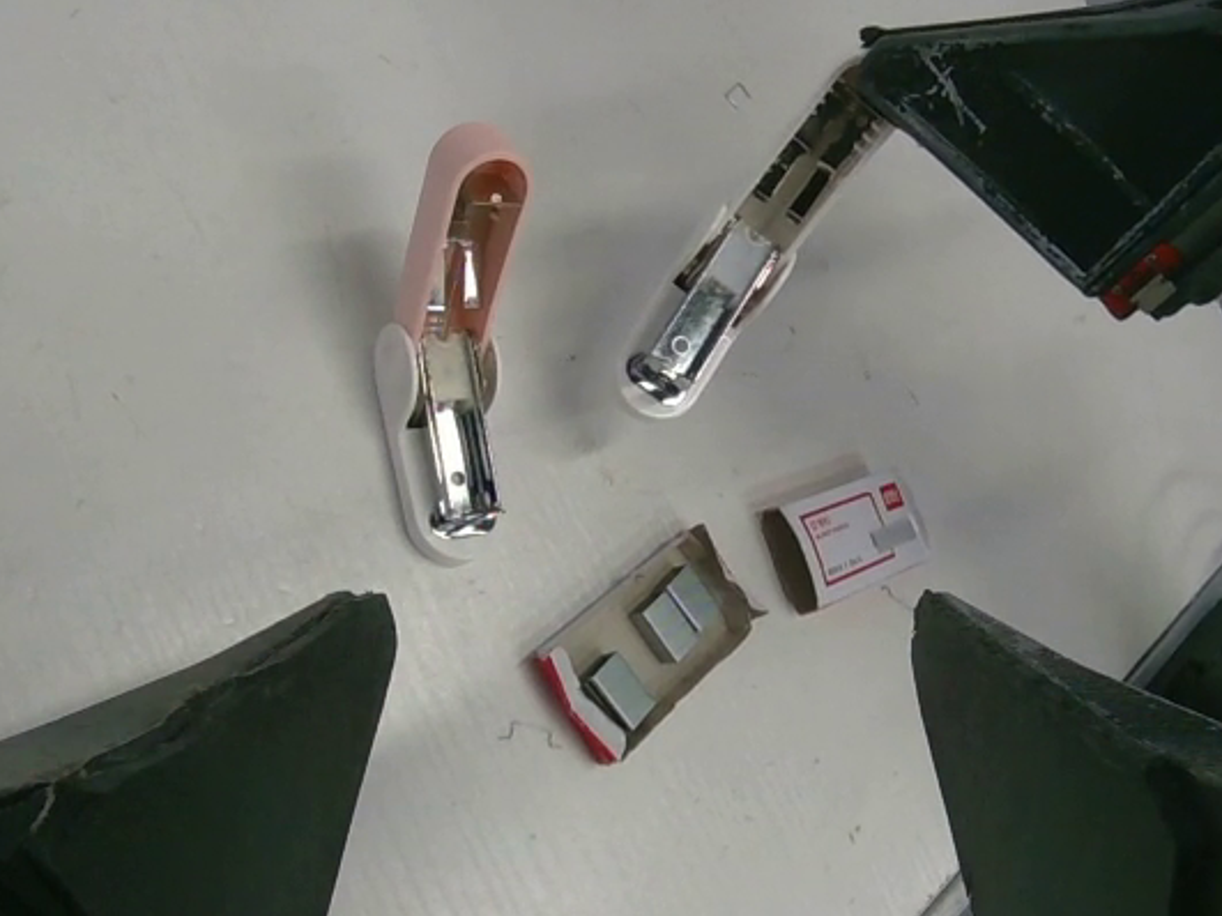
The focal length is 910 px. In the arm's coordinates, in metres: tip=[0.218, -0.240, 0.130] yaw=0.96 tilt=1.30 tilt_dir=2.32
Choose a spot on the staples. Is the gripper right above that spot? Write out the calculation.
Staples: pixel (684, 613)
Where the gripper would land: (400, 690)
Offset right in the picture ≈ 0.086 m
Offset up in the picture ≈ 0.031 m
Picture right, in the arm's axes = (cos(yaw), sin(yaw)) = (cos(0.96), sin(0.96)) = (0.574, 0.819)
Picture up, in the arm's axes = (-sin(yaw), cos(yaw)) = (-0.819, 0.574)
Move = offset right × picture right + offset up × picture up = 0.086 × (0.574, 0.819) + 0.031 × (-0.819, 0.574) = (0.024, 0.088) m
Target = tip + move = (0.218, -0.240) + (0.024, 0.088) = (0.242, -0.152) m
Distance to move = √(0.024² + 0.088²) = 0.091 m
Lined up (within 0.02 m)? 0.091 ≥ 0.02, so no
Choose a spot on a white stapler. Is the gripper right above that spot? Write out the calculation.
White stapler: pixel (703, 311)
Where the gripper would land: (400, 690)
Offset right in the picture ≈ 0.056 m
Offset up in the picture ≈ 0.104 m
Picture right, in the arm's axes = (cos(yaw), sin(yaw)) = (cos(0.96), sin(0.96)) = (0.574, 0.819)
Picture up, in the arm's axes = (-sin(yaw), cos(yaw)) = (-0.819, 0.574)
Move = offset right × picture right + offset up × picture up = 0.056 × (0.574, 0.819) + 0.104 × (-0.819, 0.574) = (-0.053, 0.106) m
Target = tip + move = (0.218, -0.240) + (-0.053, 0.106) = (0.165, -0.134) m
Distance to move = √((-0.053)² + 0.106²) = 0.119 m
Lined up (within 0.02 m)? 0.119 ≥ 0.02, so no
